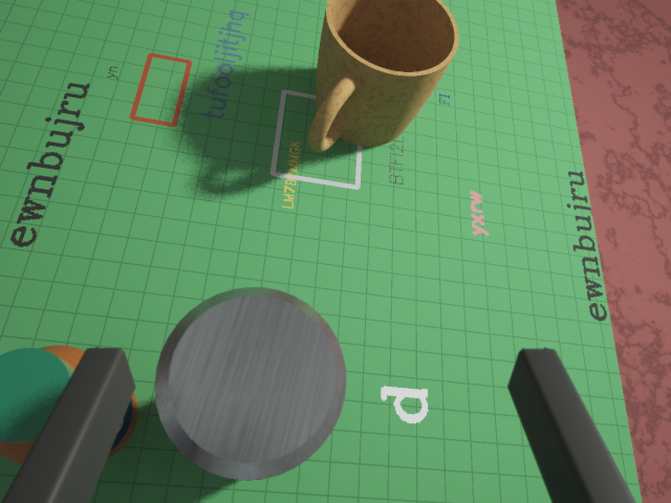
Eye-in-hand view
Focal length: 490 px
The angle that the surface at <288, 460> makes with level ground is 44 deg.
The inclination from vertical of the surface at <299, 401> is 90 deg.
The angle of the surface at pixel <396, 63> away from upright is 7 deg.
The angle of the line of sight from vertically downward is 26 deg.
